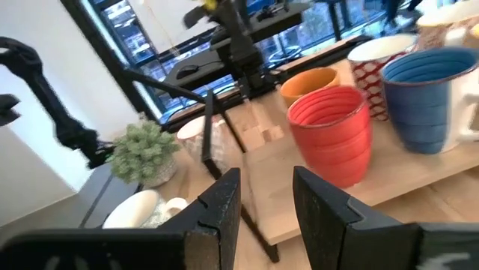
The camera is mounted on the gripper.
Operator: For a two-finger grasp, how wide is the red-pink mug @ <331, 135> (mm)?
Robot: 80 mm
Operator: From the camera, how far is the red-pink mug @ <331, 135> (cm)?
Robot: 24.5 cm
